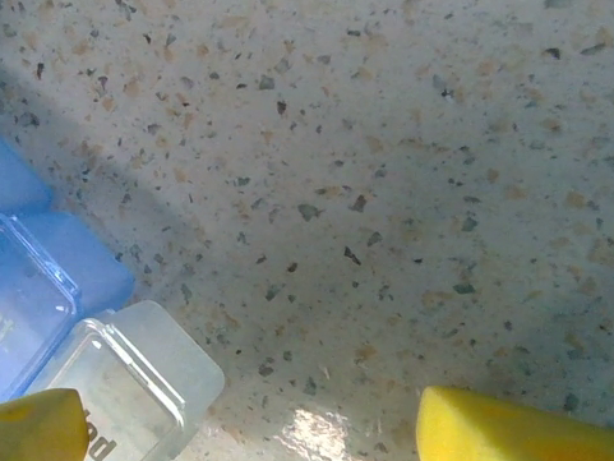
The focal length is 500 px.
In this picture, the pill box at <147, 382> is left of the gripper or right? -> The answer is left.
